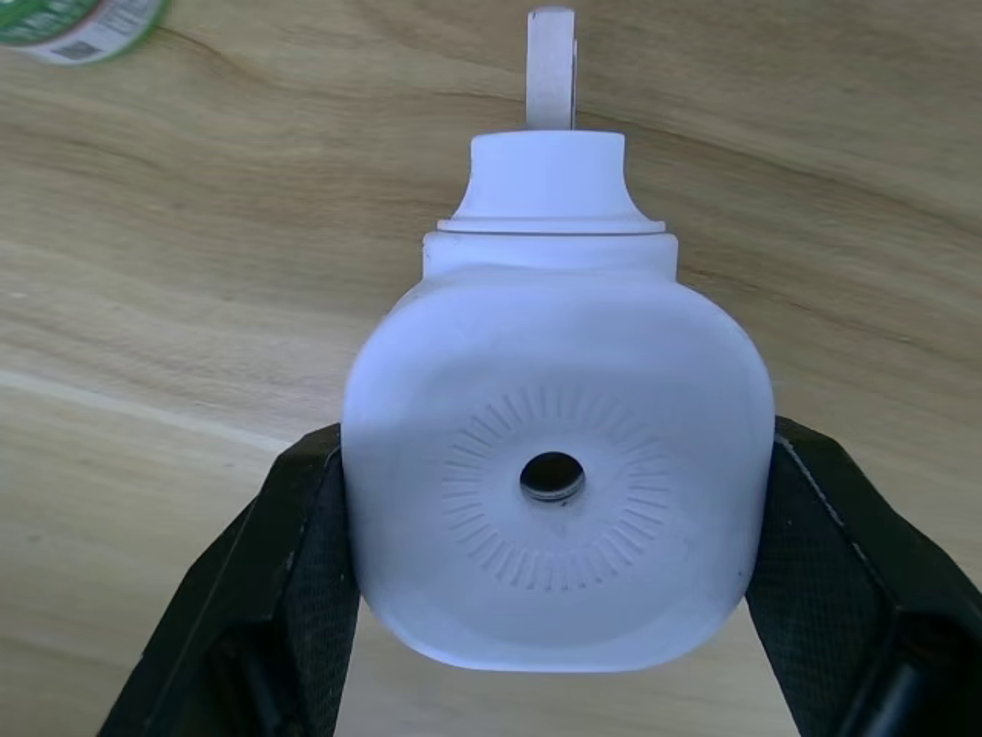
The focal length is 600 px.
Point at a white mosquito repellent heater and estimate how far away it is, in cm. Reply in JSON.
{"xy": [557, 429], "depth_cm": 7.8}
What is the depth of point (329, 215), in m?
0.120
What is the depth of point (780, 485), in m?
0.079
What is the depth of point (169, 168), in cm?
11.9
